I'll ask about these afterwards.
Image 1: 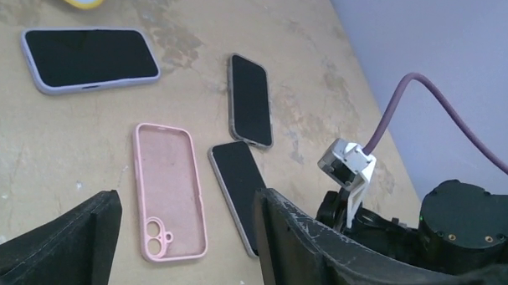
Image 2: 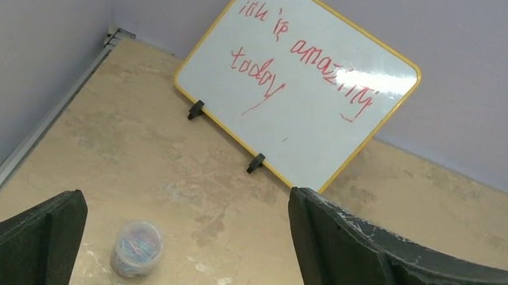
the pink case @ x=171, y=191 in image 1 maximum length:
0.156m.
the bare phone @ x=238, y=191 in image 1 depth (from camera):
0.454m.
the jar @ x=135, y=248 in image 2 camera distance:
0.445m.
